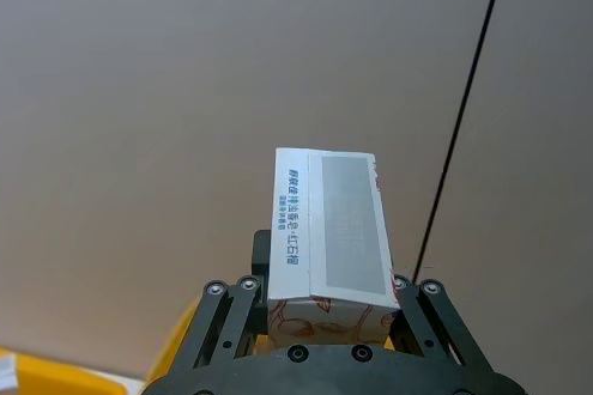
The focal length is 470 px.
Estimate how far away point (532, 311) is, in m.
0.412
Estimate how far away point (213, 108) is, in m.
0.390
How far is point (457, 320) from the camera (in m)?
0.138
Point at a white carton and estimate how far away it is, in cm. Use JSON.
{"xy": [331, 275], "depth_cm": 13.8}
